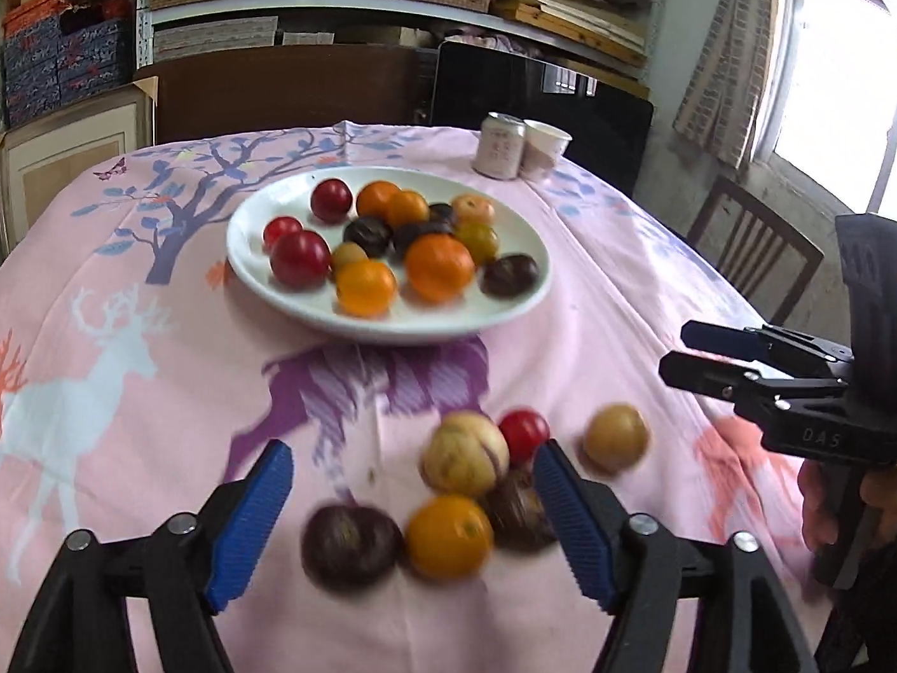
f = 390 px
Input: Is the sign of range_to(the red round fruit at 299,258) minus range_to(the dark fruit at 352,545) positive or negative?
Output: Positive.
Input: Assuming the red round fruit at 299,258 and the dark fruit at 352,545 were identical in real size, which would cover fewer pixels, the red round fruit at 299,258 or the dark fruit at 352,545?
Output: The red round fruit.
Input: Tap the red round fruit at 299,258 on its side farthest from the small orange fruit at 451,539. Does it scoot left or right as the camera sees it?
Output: Right.
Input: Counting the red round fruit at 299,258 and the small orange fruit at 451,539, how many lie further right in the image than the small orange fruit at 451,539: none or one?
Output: None.
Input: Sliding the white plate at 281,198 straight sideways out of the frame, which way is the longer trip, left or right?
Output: Right.
